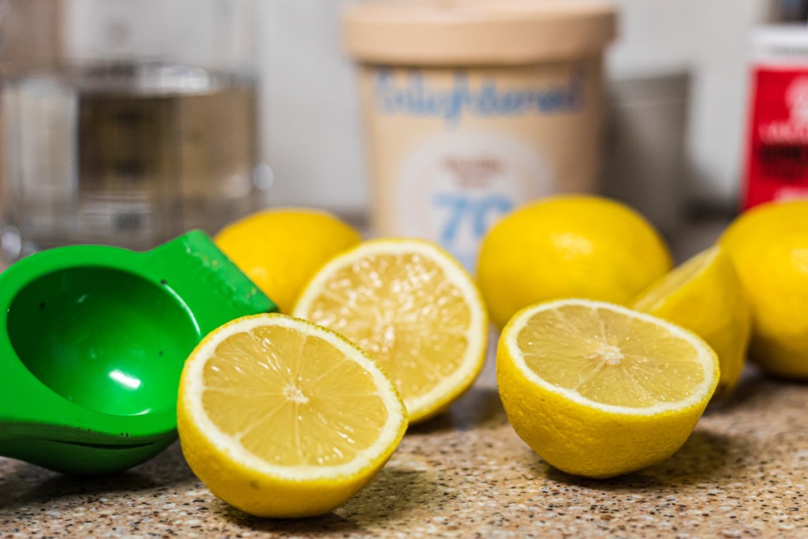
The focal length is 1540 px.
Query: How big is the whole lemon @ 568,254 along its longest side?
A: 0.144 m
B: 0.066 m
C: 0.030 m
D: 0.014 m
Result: B
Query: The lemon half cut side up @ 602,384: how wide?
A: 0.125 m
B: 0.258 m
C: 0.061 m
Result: C
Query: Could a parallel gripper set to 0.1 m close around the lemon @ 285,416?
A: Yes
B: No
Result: A
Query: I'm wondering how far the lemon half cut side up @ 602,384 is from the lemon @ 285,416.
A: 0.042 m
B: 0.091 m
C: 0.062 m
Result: B
